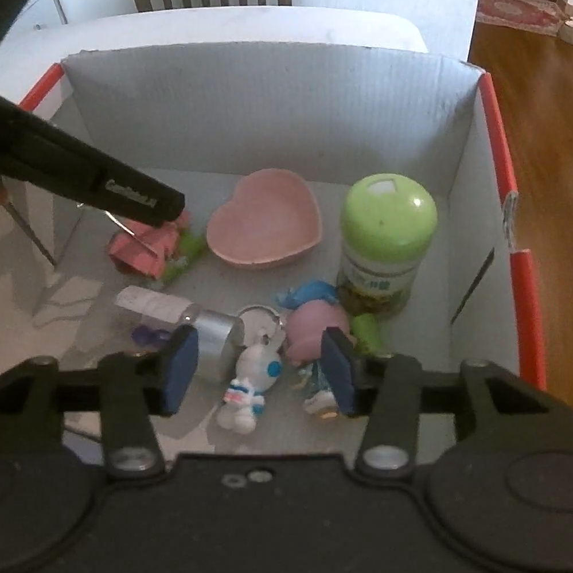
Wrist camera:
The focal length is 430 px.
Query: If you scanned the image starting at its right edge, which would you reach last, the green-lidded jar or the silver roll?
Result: The silver roll
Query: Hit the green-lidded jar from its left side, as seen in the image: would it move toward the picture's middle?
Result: No
